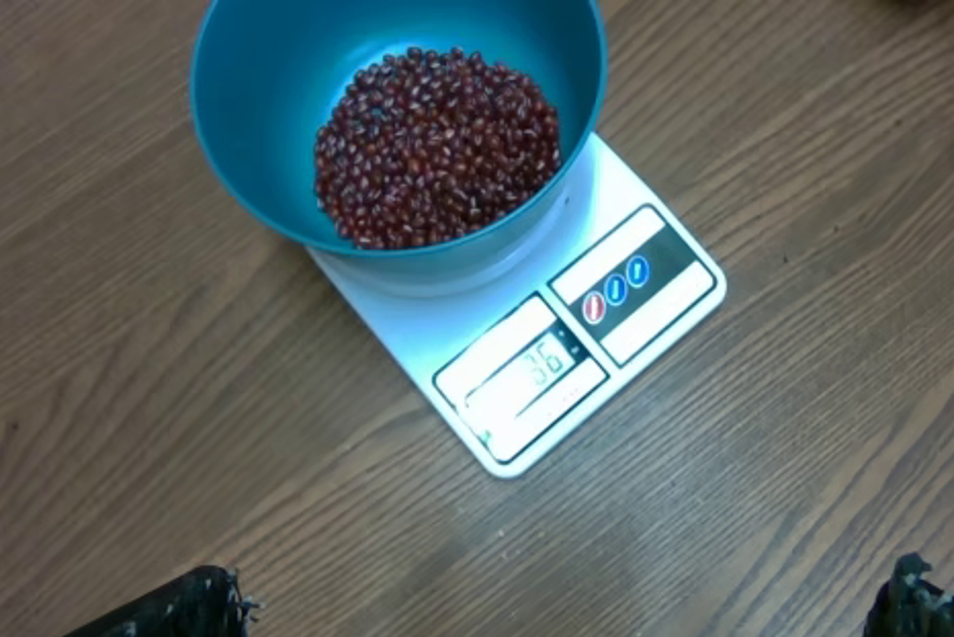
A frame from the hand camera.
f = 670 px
Q1. Estimate the camera's range to the blue bowl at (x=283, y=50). Roughly is fine.
A1. Approx. 306 mm

Q2. my fingertips and the white scale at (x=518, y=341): how far apart? Roughly is fine.
A2. Approx. 236 mm

Q3. Where is the blue bowl left-right relative to the gripper fingers, and how far? Roughly is fine.
A3. 131 mm left

Q4. To line the tool tip up with the blue bowl, do you move up or down in the image?
A4. Up

